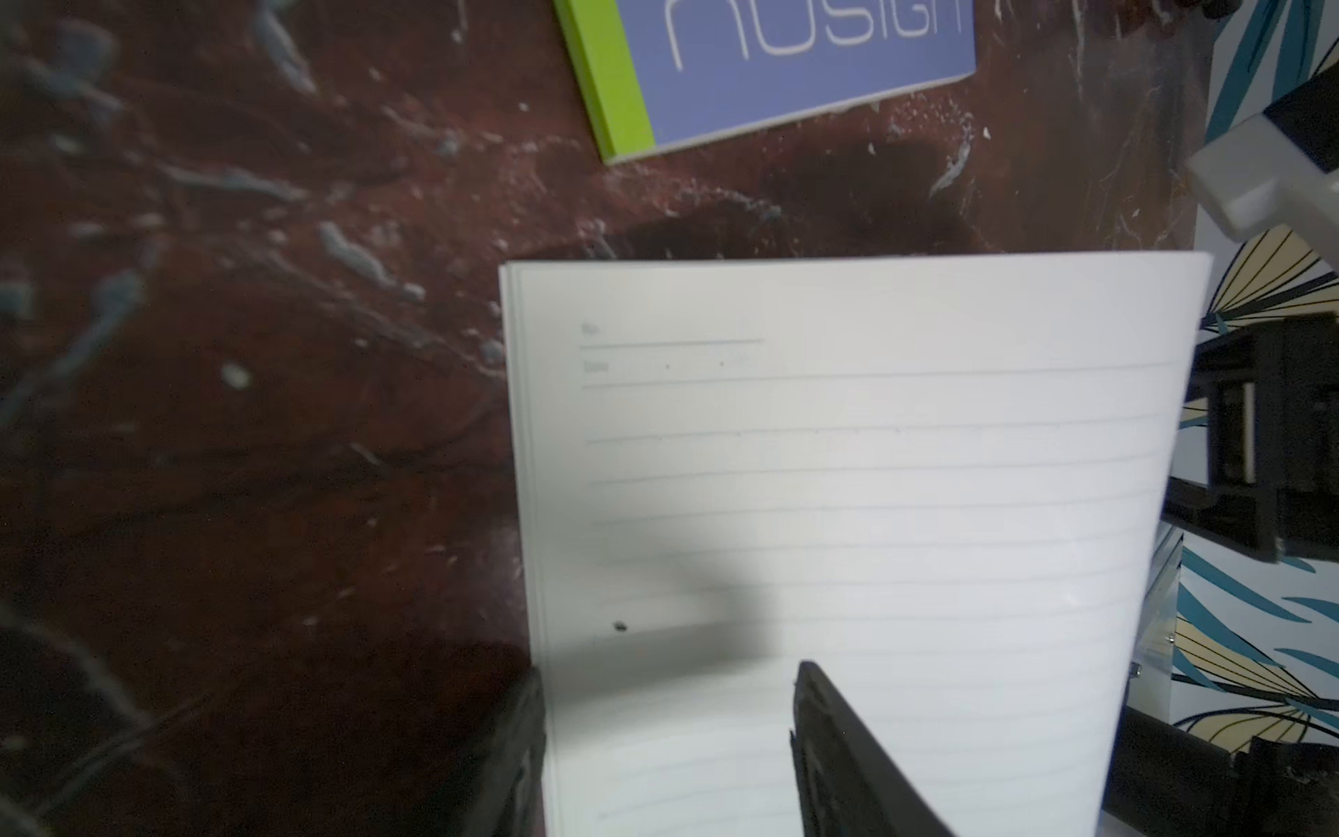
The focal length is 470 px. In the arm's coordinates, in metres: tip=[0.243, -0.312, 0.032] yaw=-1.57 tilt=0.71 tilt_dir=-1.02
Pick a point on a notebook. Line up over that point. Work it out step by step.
Notebook: at (844, 463)
Spot straight below the gripper: (642, 658)
Gap right in the picture ≈ 0.036 m
Gap up in the picture ≈ 0.040 m
Picture right, in the arm's axes = (cos(yaw), sin(yaw)) = (cos(-1.57), sin(-1.57)) = (0.001, -1.000)
Picture up, in the arm's axes = (-sin(yaw), cos(yaw)) = (1.000, 0.001)
Move = gap right · picture right + gap up · picture up = 0.036 · (0.001, -1.000) + 0.040 · (1.000, 0.001) = (0.040, -0.036) m
Target = tip + move = (0.243, -0.312) + (0.040, -0.036) = (0.283, -0.348) m
Distance to move = √(0.040² + (-0.036)²) = 0.054 m
Already lined up (within 0.02 m)? 0.054 ≥ 0.02, so no
